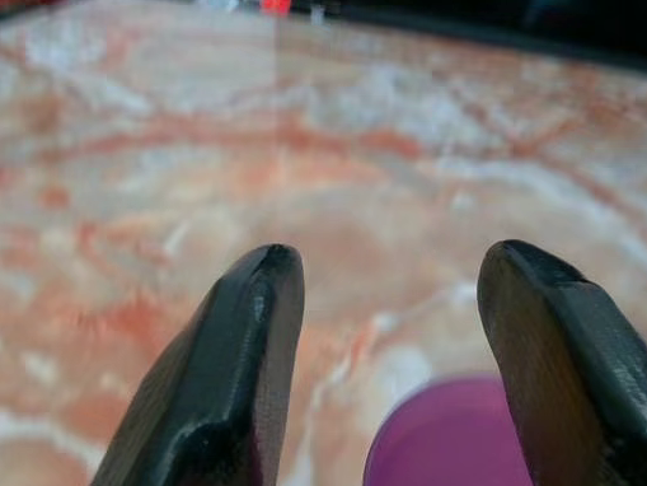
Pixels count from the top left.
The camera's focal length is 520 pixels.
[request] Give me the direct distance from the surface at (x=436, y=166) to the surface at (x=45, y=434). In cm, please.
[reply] My estimate is 32.6 centimetres.
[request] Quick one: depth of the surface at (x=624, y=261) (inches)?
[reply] It's roughly 13.4 inches from the lens.
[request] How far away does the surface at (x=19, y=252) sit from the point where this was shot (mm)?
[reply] Its depth is about 300 millimetres.
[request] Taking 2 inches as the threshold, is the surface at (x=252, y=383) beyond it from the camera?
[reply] Yes
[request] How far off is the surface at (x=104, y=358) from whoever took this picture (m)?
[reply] The camera is 0.247 metres from the surface at (x=104, y=358).
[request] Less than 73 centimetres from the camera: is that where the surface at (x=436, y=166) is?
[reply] Yes
